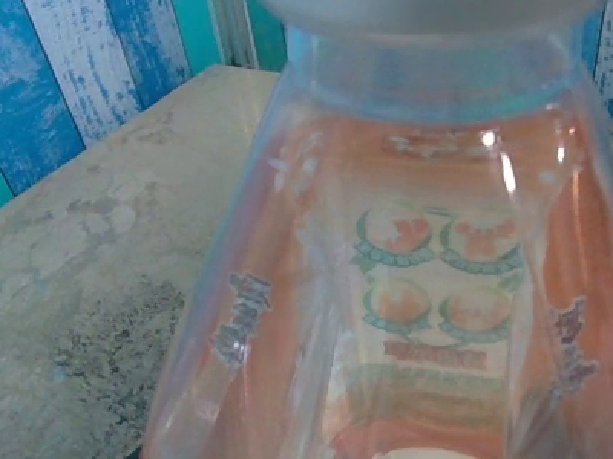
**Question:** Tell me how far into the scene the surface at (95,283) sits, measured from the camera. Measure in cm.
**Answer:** 48.8 centimetres

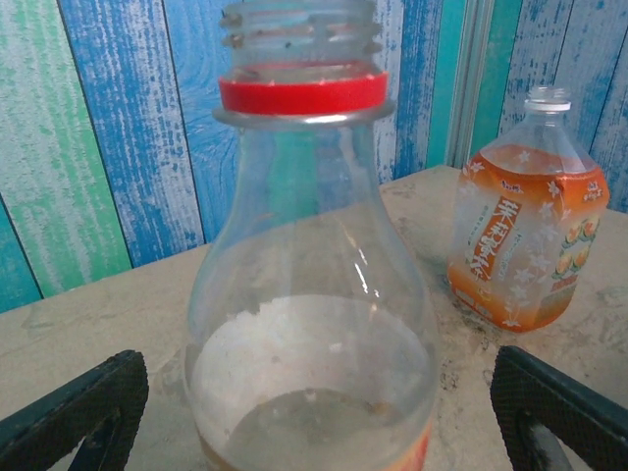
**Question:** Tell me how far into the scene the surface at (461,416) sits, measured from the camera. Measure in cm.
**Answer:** 26.6 centimetres

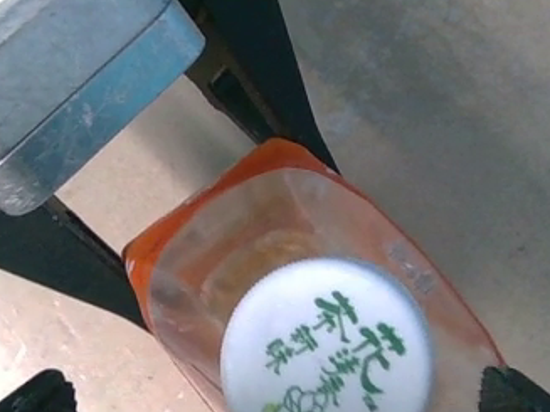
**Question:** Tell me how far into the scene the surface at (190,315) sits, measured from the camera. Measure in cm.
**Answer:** 15.1 centimetres

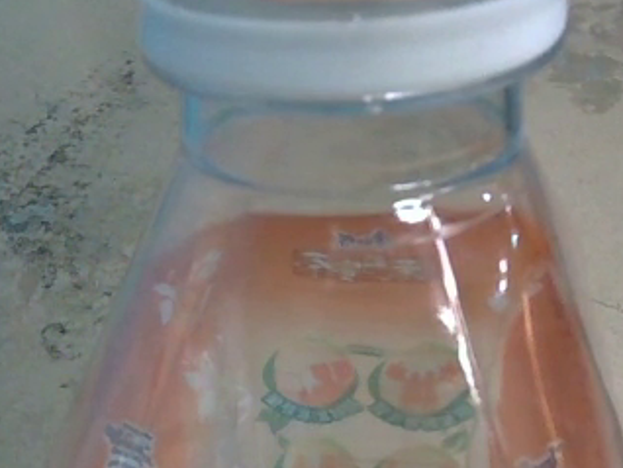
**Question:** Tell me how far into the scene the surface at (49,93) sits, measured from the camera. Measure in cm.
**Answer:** 45.3 centimetres

